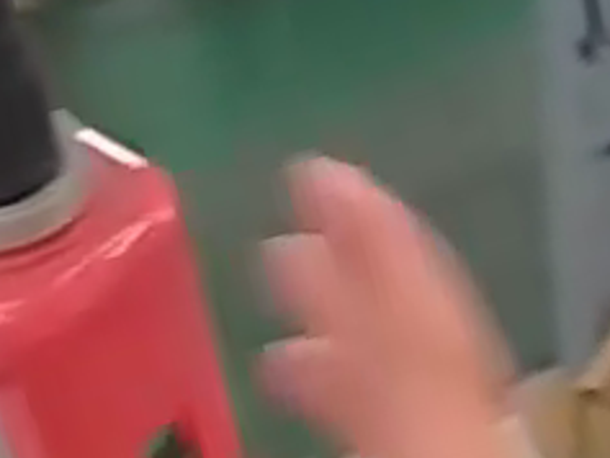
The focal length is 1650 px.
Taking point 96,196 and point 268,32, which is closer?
point 96,196

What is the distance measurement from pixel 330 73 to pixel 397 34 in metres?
0.046

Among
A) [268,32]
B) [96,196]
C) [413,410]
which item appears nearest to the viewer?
[96,196]

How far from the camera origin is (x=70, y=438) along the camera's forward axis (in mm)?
213

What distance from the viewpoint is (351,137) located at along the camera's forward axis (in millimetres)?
976

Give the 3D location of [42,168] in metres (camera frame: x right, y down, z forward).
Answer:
(-0.031, -0.007, 0.198)

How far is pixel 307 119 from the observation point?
985 mm

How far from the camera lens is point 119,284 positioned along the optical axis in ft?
0.683

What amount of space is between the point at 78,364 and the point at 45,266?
0.049 ft

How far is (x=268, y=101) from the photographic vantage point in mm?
1007

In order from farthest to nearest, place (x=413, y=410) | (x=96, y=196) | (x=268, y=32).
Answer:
(x=268, y=32)
(x=413, y=410)
(x=96, y=196)

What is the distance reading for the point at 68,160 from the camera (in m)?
0.201

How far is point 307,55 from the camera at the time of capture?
0.975 m

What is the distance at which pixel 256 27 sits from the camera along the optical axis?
0.996 meters

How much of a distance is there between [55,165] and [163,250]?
0.81 inches

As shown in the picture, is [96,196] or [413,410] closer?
[96,196]

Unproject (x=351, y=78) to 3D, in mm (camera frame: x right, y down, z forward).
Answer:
(27, -87, 966)

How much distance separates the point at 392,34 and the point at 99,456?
0.757 meters

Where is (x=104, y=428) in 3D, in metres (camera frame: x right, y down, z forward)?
(-0.026, 0.026, 0.216)

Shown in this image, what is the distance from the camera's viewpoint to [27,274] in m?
0.200
